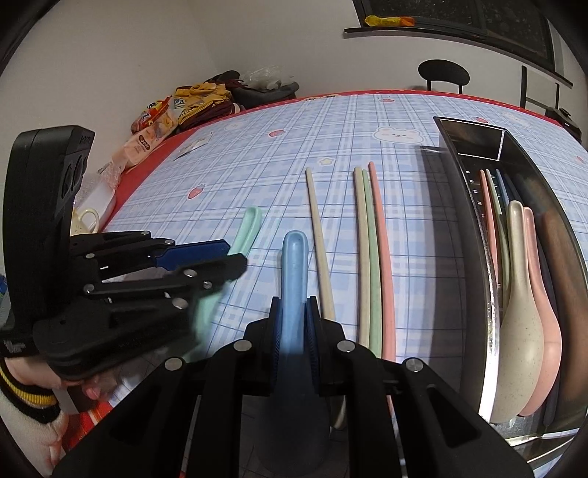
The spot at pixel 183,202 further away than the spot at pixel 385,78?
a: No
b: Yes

a

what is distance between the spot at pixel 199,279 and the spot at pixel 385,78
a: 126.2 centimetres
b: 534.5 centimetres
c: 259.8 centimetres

a

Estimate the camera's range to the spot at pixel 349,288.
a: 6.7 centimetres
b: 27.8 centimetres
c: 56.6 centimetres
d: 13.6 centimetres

d

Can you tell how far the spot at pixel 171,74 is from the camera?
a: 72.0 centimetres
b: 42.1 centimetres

a

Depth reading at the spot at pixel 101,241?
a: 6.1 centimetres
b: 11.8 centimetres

b

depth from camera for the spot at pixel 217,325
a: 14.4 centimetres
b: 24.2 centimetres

a

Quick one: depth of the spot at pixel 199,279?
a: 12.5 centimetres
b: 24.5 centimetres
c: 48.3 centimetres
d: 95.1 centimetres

a

